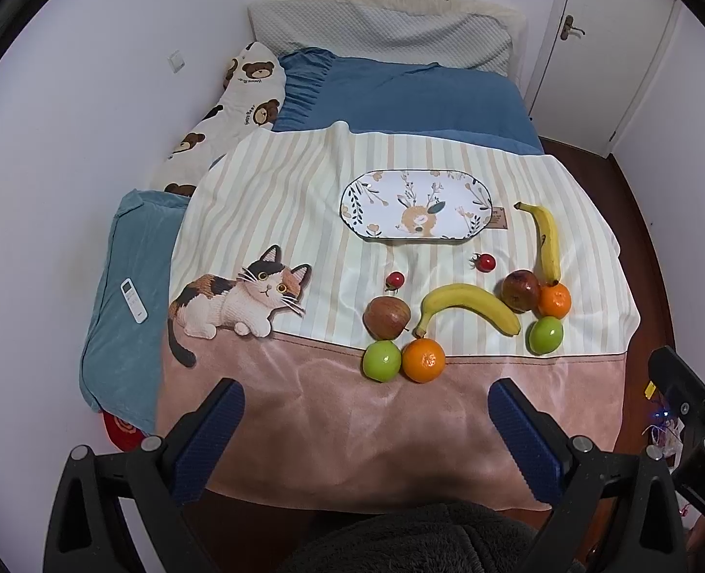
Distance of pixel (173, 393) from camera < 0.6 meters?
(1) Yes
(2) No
1
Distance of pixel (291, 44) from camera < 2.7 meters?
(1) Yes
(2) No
1
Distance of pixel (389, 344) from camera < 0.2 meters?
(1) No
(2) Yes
1
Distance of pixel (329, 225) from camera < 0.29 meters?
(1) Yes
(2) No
2
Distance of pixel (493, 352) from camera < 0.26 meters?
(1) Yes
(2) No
2
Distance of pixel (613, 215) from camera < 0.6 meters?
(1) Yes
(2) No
2
